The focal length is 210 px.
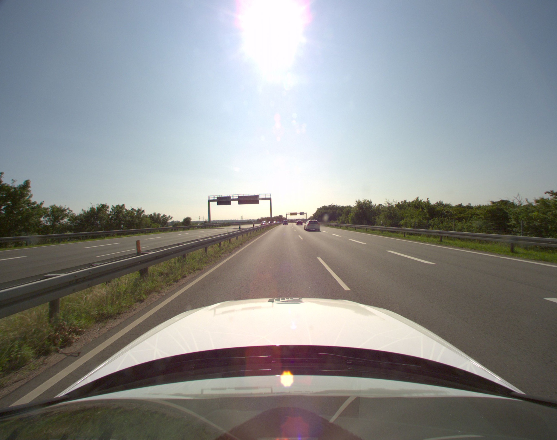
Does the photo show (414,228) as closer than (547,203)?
No

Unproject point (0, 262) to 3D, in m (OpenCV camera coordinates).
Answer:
(-12.02, 1.86, 8.90)

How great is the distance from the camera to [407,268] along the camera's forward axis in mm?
6424

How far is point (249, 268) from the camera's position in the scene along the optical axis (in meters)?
6.62

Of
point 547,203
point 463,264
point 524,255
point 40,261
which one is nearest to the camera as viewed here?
point 463,264

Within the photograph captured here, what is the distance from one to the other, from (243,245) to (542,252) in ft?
45.4

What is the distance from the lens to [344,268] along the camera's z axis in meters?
6.53

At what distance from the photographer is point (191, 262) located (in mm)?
6670

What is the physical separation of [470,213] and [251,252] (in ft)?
59.5

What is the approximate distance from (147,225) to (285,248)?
33326 millimetres

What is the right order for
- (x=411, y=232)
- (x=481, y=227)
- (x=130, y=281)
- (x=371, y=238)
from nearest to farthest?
(x=130, y=281) < (x=481, y=227) < (x=411, y=232) < (x=371, y=238)

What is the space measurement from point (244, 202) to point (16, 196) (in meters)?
37.4

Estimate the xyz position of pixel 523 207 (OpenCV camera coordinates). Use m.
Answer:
(12.20, -0.57, 10.56)

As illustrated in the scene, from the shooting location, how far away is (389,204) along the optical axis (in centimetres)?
2326

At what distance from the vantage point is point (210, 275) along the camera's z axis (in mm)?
5900

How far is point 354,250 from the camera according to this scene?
10.2 metres

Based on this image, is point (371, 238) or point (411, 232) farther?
point (371, 238)

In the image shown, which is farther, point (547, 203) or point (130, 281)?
point (547, 203)

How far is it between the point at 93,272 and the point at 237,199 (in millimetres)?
48963

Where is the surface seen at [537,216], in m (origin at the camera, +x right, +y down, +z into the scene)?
(11.41, -0.12, 9.33)

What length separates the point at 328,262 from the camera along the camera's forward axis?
7.48m

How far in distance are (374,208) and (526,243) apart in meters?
24.6

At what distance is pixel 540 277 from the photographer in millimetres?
5326
